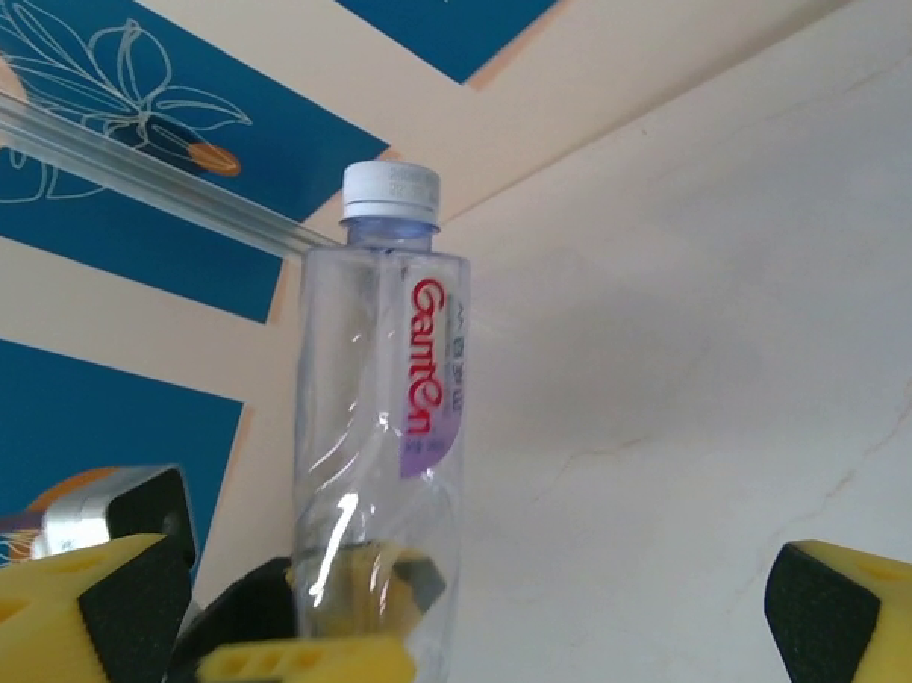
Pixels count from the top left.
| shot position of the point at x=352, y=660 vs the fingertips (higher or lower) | lower |
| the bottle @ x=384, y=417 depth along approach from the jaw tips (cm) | 8.9 |
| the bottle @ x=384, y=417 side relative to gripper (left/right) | left |
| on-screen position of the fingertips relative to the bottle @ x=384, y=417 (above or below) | below |
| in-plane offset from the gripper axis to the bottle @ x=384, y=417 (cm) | 2.9 to the left, then 2.9 down |
